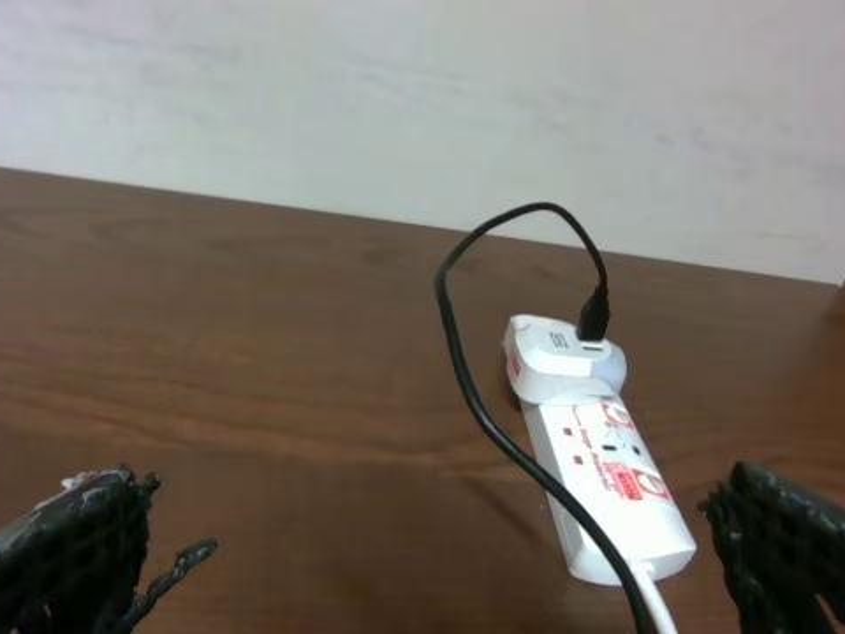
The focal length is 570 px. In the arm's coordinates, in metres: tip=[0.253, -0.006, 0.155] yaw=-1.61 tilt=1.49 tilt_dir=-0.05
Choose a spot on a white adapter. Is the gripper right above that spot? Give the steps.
White adapter: pixel (564, 370)
Spot straight below the gripper: below the image
Error right in the image ~ 0.100 m
Error up in the image ~ 0.217 m
Image right, in the arm's axes = (cos(yaw), sin(yaw)) = (cos(-1.61), sin(-1.61)) = (-0.039, -0.999)
Image up, in the arm's axes = (-sin(yaw), cos(yaw)) = (0.999, -0.039)
Move = error right * image right + error up * image up = 0.100 * (-0.039, -0.999) + 0.217 * (0.999, -0.039) = (0.213, -0.108) m
Target = tip + move = (0.253, -0.006) + (0.213, -0.108) = (0.466, -0.114) m
Length of the move = sqrt(0.213**2 + (-0.108)**2) = 0.239 m
Lined up (within 0.02 m)? 0.239 >= 0.02, so no
